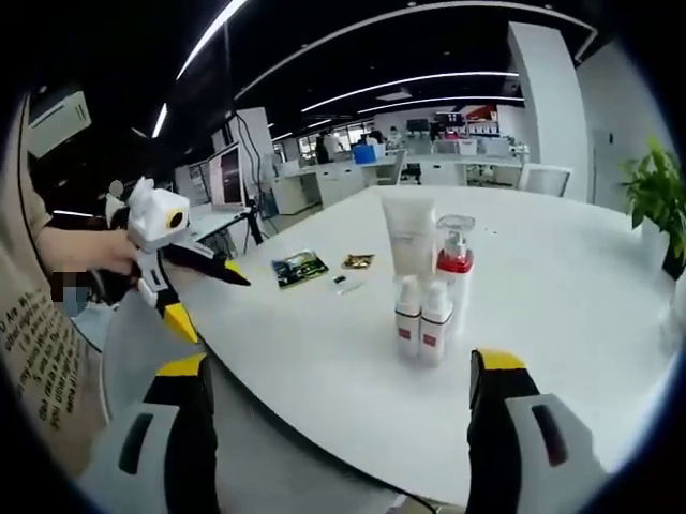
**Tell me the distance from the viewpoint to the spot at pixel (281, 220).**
3788 mm.

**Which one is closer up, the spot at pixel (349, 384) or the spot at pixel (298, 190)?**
The spot at pixel (349, 384).

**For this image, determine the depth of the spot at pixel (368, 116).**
5082 mm.

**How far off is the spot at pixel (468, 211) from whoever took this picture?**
679 mm.

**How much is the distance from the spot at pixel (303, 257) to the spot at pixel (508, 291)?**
491 mm.

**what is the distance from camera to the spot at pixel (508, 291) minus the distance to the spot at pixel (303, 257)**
-287 mm.

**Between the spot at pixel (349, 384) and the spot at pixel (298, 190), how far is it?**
3938 mm.

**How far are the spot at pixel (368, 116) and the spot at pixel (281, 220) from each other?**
3764 mm.

